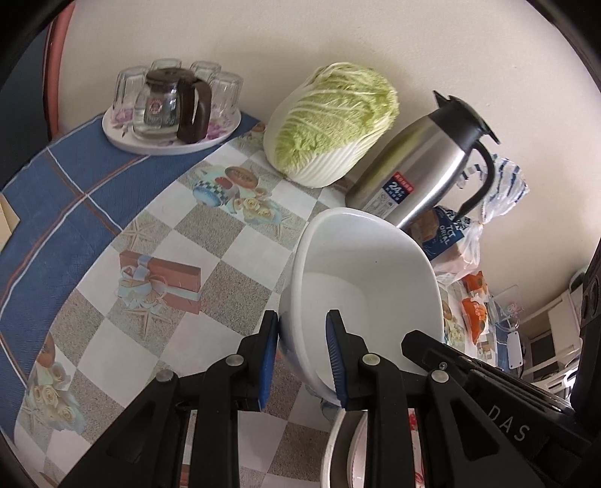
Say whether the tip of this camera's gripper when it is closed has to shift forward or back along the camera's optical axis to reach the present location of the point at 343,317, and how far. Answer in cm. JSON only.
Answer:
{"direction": "forward", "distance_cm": 3.0}

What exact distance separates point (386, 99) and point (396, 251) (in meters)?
0.211

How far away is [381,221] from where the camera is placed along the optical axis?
134 mm

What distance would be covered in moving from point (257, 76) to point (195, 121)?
0.201 metres

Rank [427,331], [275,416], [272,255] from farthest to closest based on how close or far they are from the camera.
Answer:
[272,255] > [275,416] > [427,331]

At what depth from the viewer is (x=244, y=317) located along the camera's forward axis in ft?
0.708

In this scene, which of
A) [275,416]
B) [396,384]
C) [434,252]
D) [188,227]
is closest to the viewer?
[396,384]

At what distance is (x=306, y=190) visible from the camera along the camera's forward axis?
1.174ft

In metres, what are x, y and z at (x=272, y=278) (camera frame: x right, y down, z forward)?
(-0.029, 0.023, 0.251)

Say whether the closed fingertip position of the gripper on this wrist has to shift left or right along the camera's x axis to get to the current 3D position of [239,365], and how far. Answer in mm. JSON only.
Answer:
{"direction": "left", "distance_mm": 21}

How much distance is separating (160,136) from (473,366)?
0.430m

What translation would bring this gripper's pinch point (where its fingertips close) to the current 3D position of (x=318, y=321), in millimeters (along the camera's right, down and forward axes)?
(13, 8, 19)

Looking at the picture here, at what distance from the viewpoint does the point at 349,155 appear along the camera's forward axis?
281 mm

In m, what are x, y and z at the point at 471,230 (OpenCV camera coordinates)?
(0.291, -0.046, 0.309)

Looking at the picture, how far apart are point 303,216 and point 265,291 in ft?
0.432

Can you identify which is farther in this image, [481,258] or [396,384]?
[481,258]

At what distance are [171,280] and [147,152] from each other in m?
0.204

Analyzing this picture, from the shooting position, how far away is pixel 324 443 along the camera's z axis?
0.176m

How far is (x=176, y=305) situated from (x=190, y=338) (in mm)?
34

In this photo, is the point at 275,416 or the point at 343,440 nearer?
the point at 343,440

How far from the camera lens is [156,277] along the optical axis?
0.192 meters

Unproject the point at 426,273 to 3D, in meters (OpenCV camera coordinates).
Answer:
(0.087, 0.010, 0.141)

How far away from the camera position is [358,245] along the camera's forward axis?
0.147m

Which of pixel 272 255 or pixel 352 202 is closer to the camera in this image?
pixel 272 255

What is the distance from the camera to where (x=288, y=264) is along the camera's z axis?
10.62 inches

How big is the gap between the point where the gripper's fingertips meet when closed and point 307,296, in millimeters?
25

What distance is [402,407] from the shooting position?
5.2 cm
